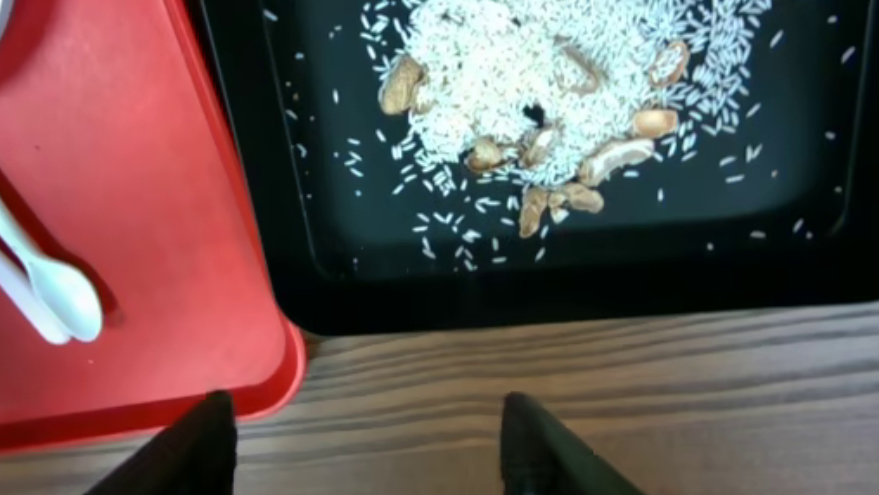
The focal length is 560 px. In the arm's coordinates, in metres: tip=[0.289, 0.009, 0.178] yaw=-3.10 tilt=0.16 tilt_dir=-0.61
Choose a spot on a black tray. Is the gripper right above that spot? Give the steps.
Black tray: at (236, 109)
Where the gripper would land: (416, 160)
Error right in the picture ~ -0.076 m
Error up in the picture ~ 0.026 m
Picture right, in the arm's axes = (cos(yaw), sin(yaw)) = (cos(-3.10), sin(-3.10)) = (-0.999, -0.042)
Picture up, in the arm's axes = (-sin(yaw), cos(yaw)) = (0.042, -0.999)
Move = error right * picture right + error up * picture up = -0.076 * (-0.999, -0.042) + 0.026 * (0.042, -0.999) = (0.077, -0.023) m
Target = tip + move = (0.289, 0.009) + (0.077, -0.023) = (0.366, -0.014) m
Distance to move = sqrt(0.077**2 + (-0.023)**2) = 0.080 m
Lined up (within 0.02 m)? 0.080 >= 0.02, so no
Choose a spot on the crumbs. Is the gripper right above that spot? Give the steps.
Crumbs: at (545, 59)
Where the gripper would land: (416, 160)
Error right in the picture ~ 0.053 m
Error up in the picture ~ 0.047 m
Picture right, in the arm's axes = (cos(yaw), sin(yaw)) = (cos(-3.10), sin(-3.10)) = (-0.999, -0.042)
Picture up, in the arm's axes = (-sin(yaw), cos(yaw)) = (0.042, -0.999)
Move = error right * picture right + error up * picture up = 0.053 * (-0.999, -0.042) + 0.047 * (0.042, -0.999) = (-0.051, -0.049) m
Target = tip + move = (0.289, 0.009) + (-0.051, -0.049) = (0.238, -0.040) m
Distance to move = sqrt((-0.051)**2 + (-0.049)**2) = 0.071 m
Lined up (within 0.02 m)? 0.071 >= 0.02, so no
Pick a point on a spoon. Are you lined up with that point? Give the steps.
Spoon: at (63, 298)
Where the gripper would land: (416, 160)
Error right in the picture ~ -0.198 m
Error up in the picture ~ -0.088 m
Picture right, in the arm's axes = (cos(yaw), sin(yaw)) = (cos(-3.10), sin(-3.10)) = (-0.999, -0.042)
Picture up, in the arm's axes = (-sin(yaw), cos(yaw)) = (0.042, -0.999)
Move = error right * picture right + error up * picture up = -0.198 * (-0.999, -0.042) + (-0.088) * (0.042, -0.999) = (0.194, 0.096) m
Target = tip + move = (0.289, 0.009) + (0.194, 0.096) = (0.483, 0.105) m
Distance to move = sqrt(0.194**2 + 0.096**2) = 0.216 m
Lined up (within 0.02 m)? 0.216 >= 0.02, so no
